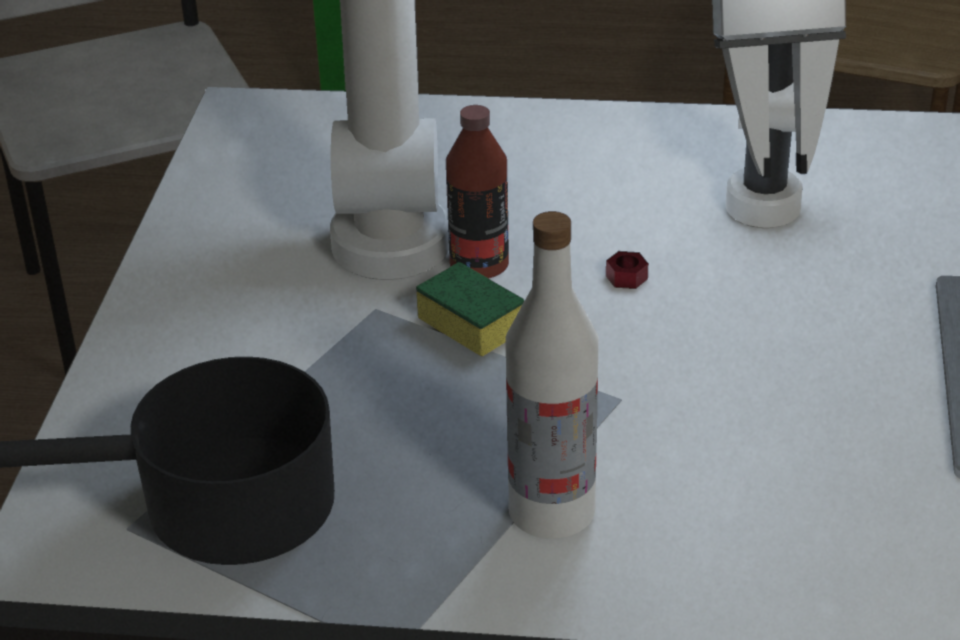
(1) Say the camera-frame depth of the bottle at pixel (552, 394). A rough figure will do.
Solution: 1.4 meters
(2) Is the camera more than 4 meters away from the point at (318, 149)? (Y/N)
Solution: N
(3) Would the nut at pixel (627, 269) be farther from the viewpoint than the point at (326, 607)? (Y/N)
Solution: Y
